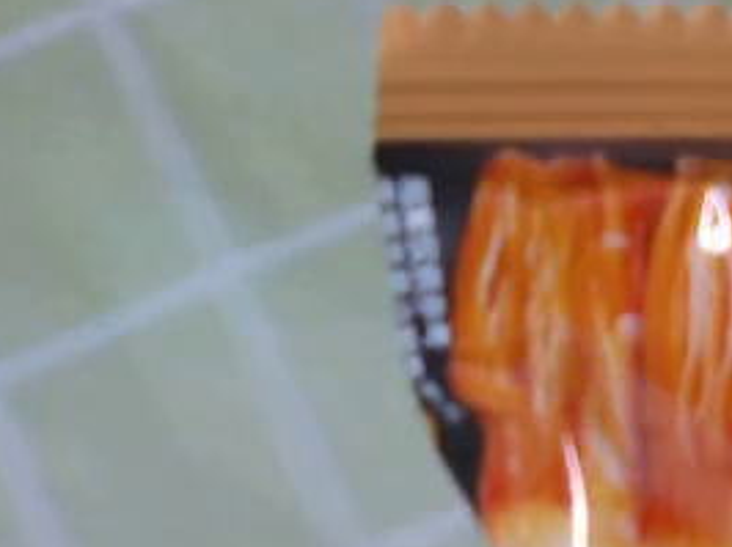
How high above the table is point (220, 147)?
0.0 in
